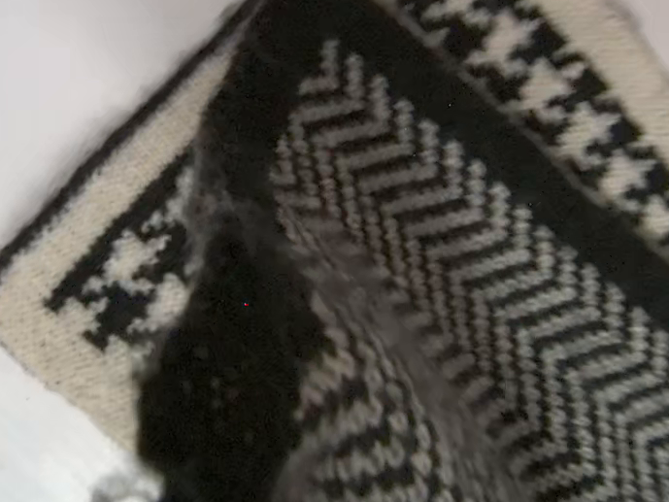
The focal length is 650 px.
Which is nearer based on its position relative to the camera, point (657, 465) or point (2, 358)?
point (2, 358)

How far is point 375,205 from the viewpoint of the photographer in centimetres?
20.9

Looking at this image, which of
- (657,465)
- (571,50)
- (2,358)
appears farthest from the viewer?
(657,465)

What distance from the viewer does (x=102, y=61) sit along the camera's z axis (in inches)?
7.30

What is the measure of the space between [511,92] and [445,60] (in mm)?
24

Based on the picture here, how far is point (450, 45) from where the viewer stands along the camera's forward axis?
8.15 inches

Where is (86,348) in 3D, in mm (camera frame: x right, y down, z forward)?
(-77, 27, 198)

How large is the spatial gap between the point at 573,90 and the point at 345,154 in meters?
0.078

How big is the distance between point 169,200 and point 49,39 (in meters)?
0.058

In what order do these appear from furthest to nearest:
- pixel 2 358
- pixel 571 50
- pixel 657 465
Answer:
pixel 657 465 > pixel 571 50 > pixel 2 358

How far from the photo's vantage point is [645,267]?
23.2cm

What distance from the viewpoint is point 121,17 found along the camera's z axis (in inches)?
7.27

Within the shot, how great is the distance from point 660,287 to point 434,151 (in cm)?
8.8

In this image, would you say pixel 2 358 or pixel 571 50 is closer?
pixel 2 358

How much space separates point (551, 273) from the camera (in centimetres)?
22.4

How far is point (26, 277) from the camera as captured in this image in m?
0.191

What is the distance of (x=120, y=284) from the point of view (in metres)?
0.197

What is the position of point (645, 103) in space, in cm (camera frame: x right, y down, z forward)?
(10.0, -4.7, 22.4)

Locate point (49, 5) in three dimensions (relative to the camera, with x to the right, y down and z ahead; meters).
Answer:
(-0.086, -0.069, 0.180)

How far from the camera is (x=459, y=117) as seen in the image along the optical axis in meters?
0.210

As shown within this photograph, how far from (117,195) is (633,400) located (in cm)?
17.8

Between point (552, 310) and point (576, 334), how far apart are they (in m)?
0.011
